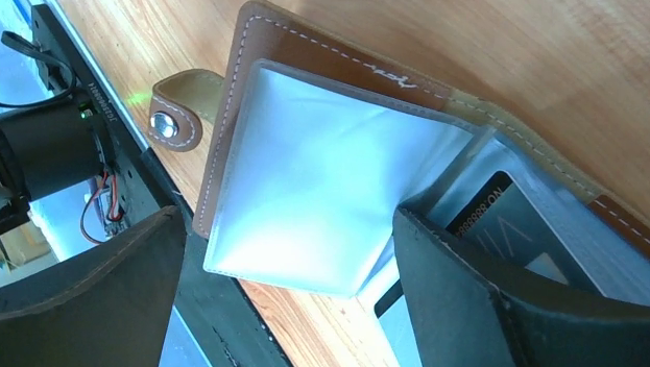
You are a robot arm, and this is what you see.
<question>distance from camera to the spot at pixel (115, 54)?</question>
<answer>Roughly 0.269 m.</answer>
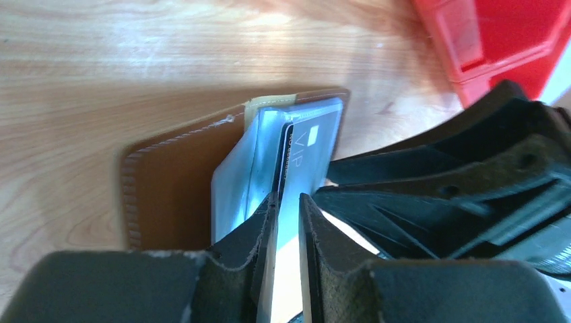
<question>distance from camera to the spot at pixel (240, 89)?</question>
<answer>Roughly 0.138 m.</answer>
